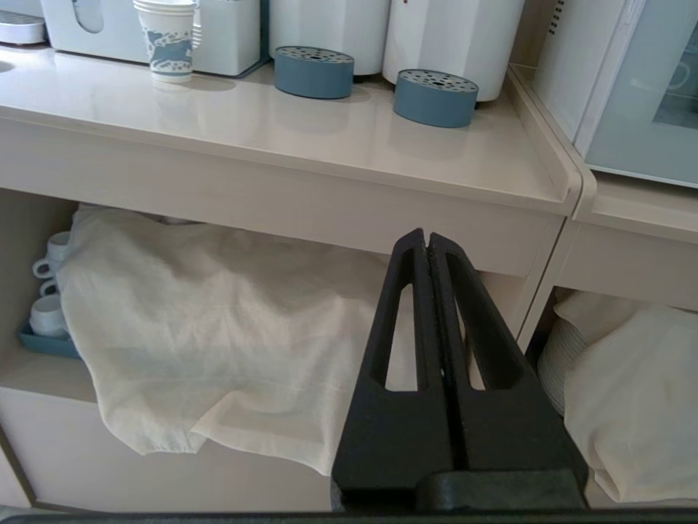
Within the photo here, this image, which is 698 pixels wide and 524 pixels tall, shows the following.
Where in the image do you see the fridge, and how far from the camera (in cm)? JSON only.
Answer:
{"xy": [648, 145], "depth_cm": 53.8}

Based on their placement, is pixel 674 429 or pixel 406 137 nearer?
pixel 406 137

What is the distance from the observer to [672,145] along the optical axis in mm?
534

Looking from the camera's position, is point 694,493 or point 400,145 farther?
point 694,493

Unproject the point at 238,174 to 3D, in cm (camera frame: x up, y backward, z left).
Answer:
(9.8, -54.0, 12.2)

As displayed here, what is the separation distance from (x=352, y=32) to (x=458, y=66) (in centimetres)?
18.0

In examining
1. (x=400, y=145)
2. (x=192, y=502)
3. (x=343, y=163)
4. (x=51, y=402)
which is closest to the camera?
(x=343, y=163)

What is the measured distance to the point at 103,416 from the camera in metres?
0.813

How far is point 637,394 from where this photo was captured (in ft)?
2.414

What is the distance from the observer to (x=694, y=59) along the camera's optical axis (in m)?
0.484

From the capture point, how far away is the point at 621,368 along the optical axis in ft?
2.348

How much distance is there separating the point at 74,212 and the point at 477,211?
2.730 feet

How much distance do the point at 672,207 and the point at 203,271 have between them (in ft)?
2.268

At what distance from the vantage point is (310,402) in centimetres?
79.8

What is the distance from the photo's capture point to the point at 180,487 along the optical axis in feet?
3.052

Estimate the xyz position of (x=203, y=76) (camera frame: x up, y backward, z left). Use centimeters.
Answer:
(28.2, -74.0, 21.9)

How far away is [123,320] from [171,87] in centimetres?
40.0

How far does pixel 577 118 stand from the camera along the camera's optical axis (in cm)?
57.8
